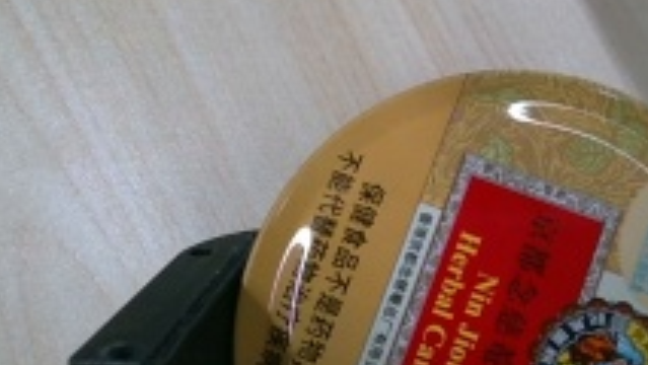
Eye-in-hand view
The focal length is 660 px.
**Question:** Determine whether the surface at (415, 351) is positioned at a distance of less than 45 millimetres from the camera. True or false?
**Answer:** False

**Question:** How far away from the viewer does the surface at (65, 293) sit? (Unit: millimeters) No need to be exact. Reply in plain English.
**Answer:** The camera is 124 millimetres from the surface at (65, 293).

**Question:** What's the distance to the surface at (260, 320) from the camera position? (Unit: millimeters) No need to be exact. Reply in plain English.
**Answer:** About 73 millimetres.

